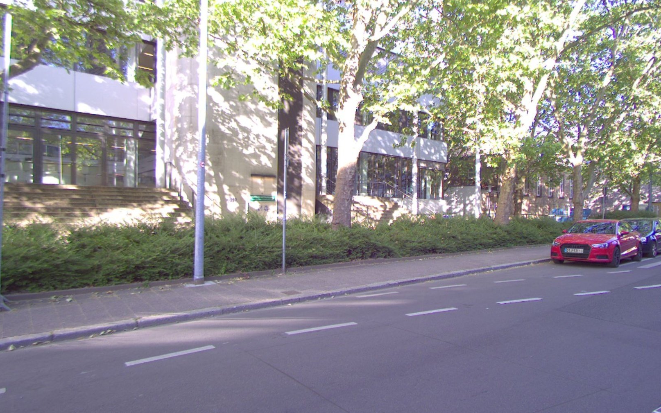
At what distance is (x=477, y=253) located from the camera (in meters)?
13.7

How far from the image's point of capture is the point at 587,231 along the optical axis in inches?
499

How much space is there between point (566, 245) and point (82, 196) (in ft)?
52.2

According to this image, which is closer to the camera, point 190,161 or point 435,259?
point 435,259

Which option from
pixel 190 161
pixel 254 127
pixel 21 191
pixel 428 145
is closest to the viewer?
pixel 21 191

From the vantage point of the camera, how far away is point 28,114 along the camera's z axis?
1900 centimetres

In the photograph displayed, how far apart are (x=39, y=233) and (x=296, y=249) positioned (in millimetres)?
5091

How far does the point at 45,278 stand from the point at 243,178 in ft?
36.5

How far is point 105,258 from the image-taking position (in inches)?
296

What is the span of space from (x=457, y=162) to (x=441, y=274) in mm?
36870

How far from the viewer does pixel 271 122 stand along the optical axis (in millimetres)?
18448

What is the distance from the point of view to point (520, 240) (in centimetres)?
1645

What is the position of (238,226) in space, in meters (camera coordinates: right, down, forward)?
(-2.06, 0.44, 9.15)

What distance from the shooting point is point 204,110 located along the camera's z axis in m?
8.04

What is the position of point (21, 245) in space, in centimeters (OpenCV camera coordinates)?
(-526, 64, 705)

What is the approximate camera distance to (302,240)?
10.3 metres

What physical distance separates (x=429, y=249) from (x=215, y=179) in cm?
913

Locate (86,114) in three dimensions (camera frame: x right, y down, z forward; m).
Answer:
(-10.84, -3.94, 18.39)

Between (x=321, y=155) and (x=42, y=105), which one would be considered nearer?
(x=42, y=105)

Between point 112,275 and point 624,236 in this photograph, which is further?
point 624,236

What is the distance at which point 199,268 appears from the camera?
315 inches

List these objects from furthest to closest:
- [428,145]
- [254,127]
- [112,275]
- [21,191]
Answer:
[428,145] → [254,127] → [21,191] → [112,275]

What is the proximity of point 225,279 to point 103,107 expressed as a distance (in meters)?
14.2
